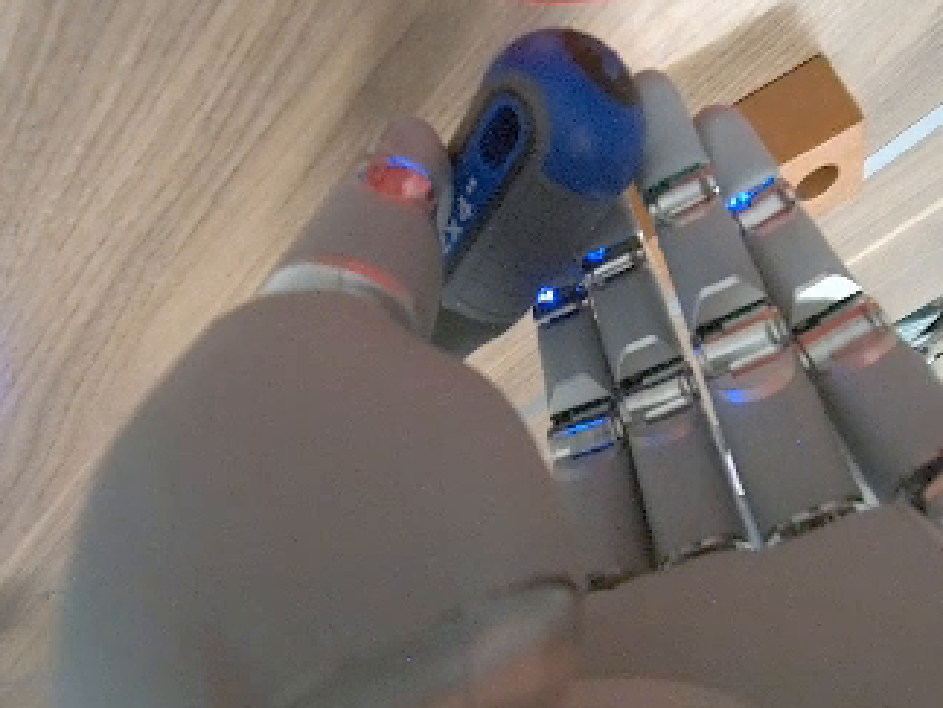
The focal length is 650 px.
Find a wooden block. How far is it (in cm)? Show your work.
Pixel: (801, 109)
Opposite edges: (780, 78), (854, 197)
Span in pixels = sqrt((854 - 780)**2 + (197 - 78)**2) = 140 px
Real span ~ 6.4 cm
Distance from the camera = focal length * real span / span in pixels = 650 * 6.4 / 140 = 29.7 cm
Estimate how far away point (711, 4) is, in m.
0.240
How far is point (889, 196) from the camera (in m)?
0.400
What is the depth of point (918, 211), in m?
0.424
